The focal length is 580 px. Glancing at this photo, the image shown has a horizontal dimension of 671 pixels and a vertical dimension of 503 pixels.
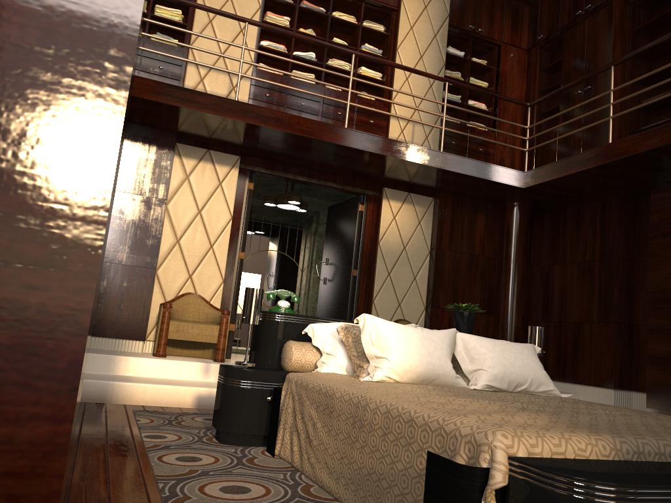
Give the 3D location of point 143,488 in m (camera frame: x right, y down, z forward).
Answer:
(-0.63, 0.78, 1.91)

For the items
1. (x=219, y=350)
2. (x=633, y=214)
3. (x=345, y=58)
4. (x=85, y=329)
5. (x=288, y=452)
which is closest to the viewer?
(x=85, y=329)

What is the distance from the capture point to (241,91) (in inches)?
216

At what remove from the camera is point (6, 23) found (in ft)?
1.97

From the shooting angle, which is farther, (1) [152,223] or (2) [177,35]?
(2) [177,35]

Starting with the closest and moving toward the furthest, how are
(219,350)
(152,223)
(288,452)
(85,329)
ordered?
1. (85,329)
2. (288,452)
3. (219,350)
4. (152,223)

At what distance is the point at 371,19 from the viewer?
6.53 metres

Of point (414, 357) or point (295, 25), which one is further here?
point (295, 25)

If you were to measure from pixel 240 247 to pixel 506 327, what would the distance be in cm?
275

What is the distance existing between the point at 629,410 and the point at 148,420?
2.37 meters

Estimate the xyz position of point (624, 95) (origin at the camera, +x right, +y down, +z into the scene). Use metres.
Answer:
(2.82, -1.52, 5.68)

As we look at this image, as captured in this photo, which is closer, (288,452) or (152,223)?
(288,452)

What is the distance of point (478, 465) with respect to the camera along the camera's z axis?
1314 mm

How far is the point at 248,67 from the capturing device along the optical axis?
5.53 m

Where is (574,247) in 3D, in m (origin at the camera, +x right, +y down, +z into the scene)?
(2.48, -0.04, 6.02)

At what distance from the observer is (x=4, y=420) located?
56cm

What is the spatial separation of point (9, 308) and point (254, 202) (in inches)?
263

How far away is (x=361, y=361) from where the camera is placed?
106 inches

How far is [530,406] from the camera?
1974mm

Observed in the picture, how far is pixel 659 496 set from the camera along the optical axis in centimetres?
113

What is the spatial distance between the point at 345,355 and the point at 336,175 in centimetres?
333

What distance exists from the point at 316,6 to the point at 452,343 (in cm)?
456

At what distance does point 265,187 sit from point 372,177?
1.76m
